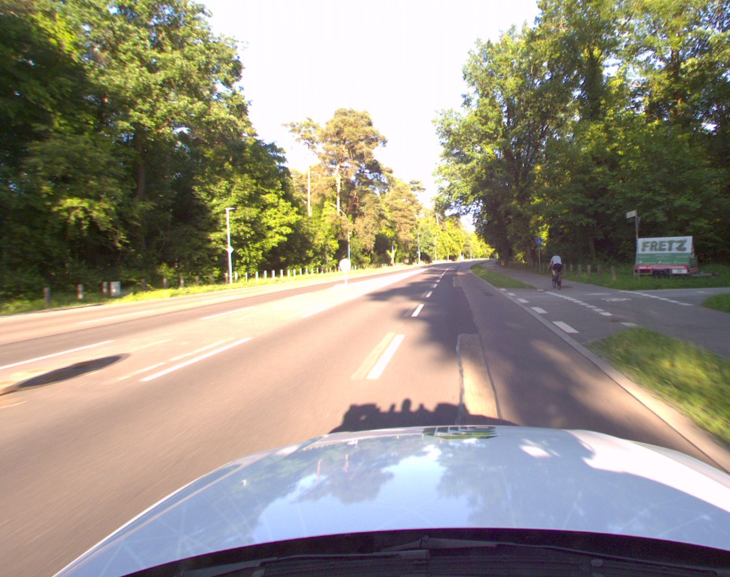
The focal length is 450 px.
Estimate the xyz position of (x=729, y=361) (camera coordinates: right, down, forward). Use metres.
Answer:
(5.05, 1.03, 5.43)

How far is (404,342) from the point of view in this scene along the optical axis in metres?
8.41

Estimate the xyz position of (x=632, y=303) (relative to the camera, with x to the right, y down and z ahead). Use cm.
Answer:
(814, 49, 1237)

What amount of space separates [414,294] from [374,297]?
6.13ft

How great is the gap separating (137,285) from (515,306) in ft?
77.3

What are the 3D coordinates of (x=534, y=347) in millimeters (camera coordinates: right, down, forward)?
(2920, 995, 7282)

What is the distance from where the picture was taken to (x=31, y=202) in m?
22.7

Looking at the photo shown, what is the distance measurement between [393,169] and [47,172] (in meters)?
50.5

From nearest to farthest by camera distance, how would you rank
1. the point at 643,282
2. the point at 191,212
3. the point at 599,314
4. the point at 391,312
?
1. the point at 599,314
2. the point at 391,312
3. the point at 643,282
4. the point at 191,212

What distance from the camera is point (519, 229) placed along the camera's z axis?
40.3 m

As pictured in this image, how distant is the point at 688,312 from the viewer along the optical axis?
1011 cm

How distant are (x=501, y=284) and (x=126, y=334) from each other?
17.9 metres

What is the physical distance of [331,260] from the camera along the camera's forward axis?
55667mm

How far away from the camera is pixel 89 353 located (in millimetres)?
8867

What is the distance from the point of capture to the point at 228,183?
36.2m

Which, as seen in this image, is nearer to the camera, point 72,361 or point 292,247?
point 72,361

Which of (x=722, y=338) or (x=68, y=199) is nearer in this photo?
(x=722, y=338)

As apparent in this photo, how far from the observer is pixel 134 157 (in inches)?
1156

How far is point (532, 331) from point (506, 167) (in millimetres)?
33496

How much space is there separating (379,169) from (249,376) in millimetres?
60388

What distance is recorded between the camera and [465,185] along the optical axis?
134 ft

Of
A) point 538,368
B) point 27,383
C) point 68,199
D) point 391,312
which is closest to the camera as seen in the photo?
point 538,368

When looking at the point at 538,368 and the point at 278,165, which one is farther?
the point at 278,165
